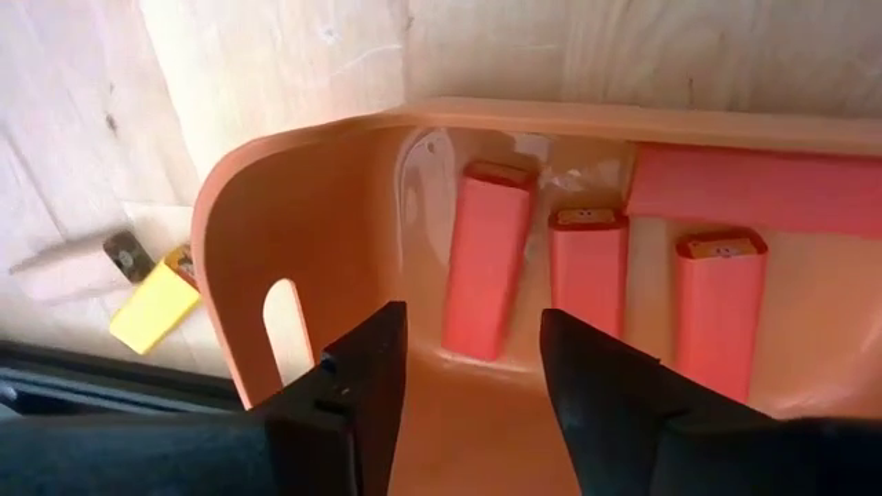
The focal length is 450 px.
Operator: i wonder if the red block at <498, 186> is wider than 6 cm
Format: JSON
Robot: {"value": false}
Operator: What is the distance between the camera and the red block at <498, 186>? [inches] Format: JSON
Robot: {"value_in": 5.6}
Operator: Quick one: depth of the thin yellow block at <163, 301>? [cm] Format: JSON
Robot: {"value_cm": 20.6}
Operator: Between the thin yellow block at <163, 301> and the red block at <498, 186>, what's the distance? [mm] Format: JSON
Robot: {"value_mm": 167}
